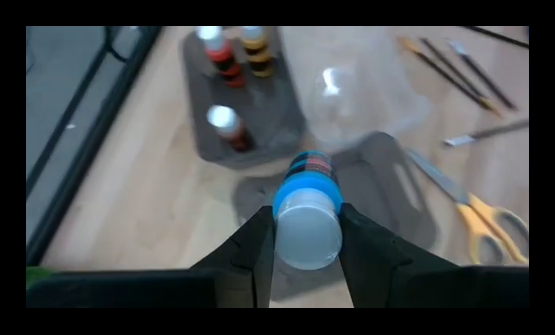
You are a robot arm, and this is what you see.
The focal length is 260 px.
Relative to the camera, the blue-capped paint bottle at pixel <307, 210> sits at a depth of ten centimetres.
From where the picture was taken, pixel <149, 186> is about forty centimetres away.
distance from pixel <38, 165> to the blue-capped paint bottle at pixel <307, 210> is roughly fifty-two centimetres
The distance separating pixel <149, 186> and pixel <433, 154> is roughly forty-three centimetres.
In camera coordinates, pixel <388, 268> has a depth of six centimetres.
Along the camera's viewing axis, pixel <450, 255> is thirty-four centimetres out.
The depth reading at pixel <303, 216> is ten centimetres.
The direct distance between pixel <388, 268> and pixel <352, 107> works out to thirty-seven centimetres.
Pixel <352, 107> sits forty centimetres from the camera.
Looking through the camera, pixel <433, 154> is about thirty-seven centimetres away.
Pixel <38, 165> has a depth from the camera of forty-two centimetres.
